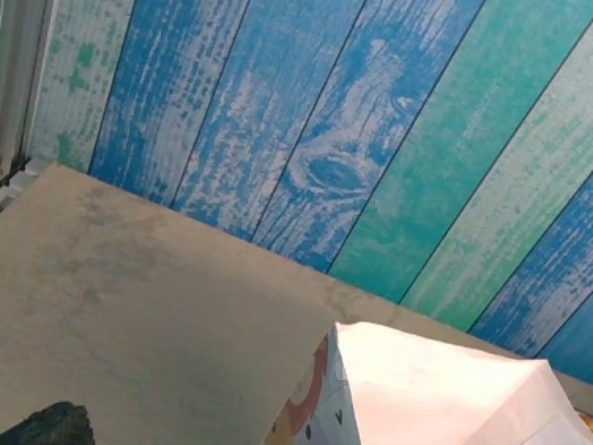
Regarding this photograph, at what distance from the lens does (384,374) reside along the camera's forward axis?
0.911ft

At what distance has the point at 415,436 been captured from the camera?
12.48 inches

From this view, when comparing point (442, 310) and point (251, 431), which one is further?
point (442, 310)

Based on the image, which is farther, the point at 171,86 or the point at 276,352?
the point at 171,86

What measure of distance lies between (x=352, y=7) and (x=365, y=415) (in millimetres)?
386

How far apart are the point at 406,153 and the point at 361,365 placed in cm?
38.8

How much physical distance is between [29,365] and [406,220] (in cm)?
38.4

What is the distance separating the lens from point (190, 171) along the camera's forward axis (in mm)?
675

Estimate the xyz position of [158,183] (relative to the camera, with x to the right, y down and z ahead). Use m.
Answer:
(-0.148, -0.042, 0.689)

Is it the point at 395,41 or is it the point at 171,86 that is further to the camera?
the point at 171,86

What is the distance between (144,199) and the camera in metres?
0.68

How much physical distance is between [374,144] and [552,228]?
217 mm

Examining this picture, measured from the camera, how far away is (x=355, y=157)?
2.090 feet

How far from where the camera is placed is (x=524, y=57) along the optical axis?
1.815 feet

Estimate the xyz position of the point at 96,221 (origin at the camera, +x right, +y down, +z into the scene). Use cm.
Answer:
(-19.4, -0.1, 62.9)

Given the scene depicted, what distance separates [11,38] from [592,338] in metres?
0.70

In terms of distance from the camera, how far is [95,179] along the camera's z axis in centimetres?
67.4

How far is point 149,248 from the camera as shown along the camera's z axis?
62.7 centimetres

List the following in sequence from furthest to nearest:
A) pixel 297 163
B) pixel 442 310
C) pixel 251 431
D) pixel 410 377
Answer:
pixel 442 310
pixel 297 163
pixel 251 431
pixel 410 377

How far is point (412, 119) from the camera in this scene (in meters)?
0.60

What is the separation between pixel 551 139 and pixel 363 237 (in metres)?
0.23

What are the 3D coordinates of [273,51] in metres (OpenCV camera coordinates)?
(-0.021, -0.162, 0.589)

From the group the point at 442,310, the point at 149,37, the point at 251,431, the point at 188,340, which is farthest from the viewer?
the point at 442,310
